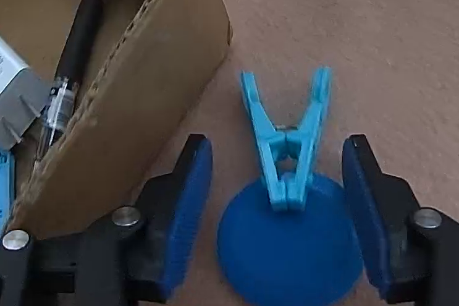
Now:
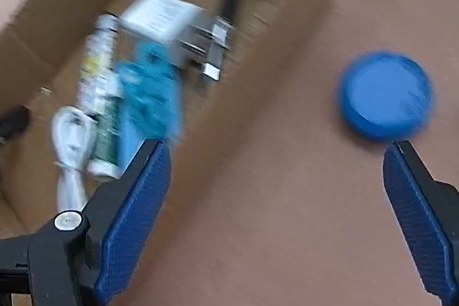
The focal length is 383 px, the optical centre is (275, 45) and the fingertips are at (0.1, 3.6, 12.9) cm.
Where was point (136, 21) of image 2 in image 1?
out of view
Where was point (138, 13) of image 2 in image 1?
out of view
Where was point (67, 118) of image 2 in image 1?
out of view
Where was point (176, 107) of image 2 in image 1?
[7, 204]
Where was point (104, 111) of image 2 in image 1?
out of view
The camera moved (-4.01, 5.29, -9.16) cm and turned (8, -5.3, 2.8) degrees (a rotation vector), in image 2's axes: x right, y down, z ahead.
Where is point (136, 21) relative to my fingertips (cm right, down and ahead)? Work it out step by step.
In image 1: out of view, so can't triangulate
Depth ≈ 22.6 cm
Right of the camera ≈ -8.7 cm
Down from the camera ≈ -1.5 cm
From the fingertips = (right, down, depth) - fingertips = (-8.7, -1.5, 22.6) - (0.1, 3.6, 12.9) = (-8.8, -5.1, 9.7) cm
Between the fingers? no
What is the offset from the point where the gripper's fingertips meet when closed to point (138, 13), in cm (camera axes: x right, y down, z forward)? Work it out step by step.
In image 1: out of view, so can't triangulate
Depth ≈ 23.1 cm
Right of the camera ≈ -8.7 cm
Down from the camera ≈ -2.1 cm
From the fingertips = (right, down, depth) - fingertips = (-8.7, -2.1, 23.1) - (0.1, 3.6, 12.9) = (-8.8, -5.7, 10.2) cm
Between the fingers? no
